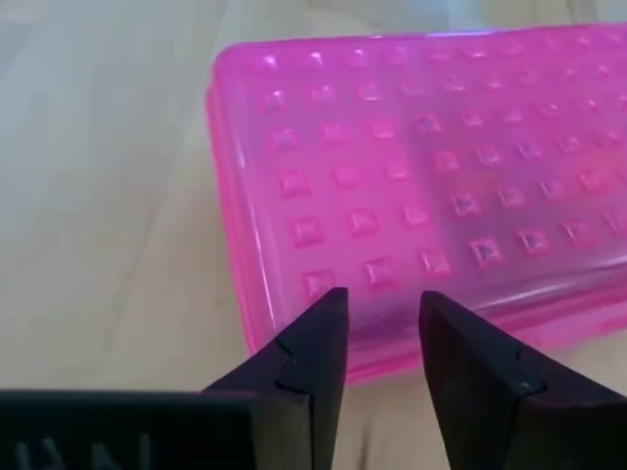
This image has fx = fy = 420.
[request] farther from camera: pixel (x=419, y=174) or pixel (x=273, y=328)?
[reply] pixel (x=419, y=174)
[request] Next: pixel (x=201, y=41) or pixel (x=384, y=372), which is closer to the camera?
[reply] pixel (x=384, y=372)
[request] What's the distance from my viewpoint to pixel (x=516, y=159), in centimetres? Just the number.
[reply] 13.7
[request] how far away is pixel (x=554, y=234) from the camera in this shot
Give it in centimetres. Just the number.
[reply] 12.5
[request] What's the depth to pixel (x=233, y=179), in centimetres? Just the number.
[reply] 13.5
